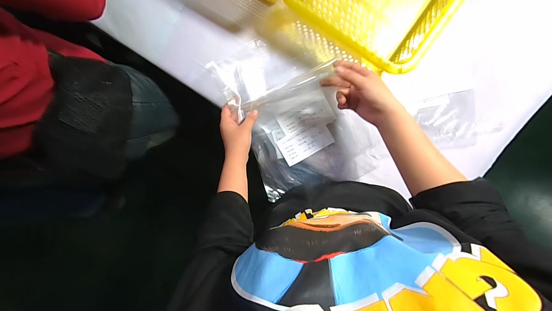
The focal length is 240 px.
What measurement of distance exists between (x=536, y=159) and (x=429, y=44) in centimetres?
151.5

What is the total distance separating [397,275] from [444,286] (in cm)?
2.6

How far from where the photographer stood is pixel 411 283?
158 mm

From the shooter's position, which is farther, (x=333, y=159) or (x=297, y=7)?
(x=333, y=159)

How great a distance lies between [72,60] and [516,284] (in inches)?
20.48

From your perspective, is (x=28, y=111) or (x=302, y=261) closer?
(x=302, y=261)

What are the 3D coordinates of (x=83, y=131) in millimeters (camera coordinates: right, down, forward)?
(-251, -32, 315)

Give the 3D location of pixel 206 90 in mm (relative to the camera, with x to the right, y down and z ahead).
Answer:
(-141, -132, 494)

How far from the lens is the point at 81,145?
1.072ft

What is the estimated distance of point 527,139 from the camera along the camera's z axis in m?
1.317

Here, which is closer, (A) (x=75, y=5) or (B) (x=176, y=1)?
(A) (x=75, y=5)

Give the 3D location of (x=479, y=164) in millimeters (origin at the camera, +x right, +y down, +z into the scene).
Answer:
(385, 17, 457)

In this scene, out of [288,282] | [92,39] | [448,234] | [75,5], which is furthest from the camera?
[92,39]

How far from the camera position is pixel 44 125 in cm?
30.3

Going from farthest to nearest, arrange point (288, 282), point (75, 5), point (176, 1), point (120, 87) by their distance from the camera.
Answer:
point (176, 1), point (120, 87), point (75, 5), point (288, 282)

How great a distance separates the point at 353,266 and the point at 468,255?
7.7 centimetres

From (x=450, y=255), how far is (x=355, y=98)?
10.87 inches

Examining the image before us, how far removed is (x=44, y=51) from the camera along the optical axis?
321 millimetres

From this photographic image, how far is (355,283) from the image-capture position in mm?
171

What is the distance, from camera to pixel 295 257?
20.0cm

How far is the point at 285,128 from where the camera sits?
489 mm

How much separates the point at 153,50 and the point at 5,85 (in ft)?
0.883

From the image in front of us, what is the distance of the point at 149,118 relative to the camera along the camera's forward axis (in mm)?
505
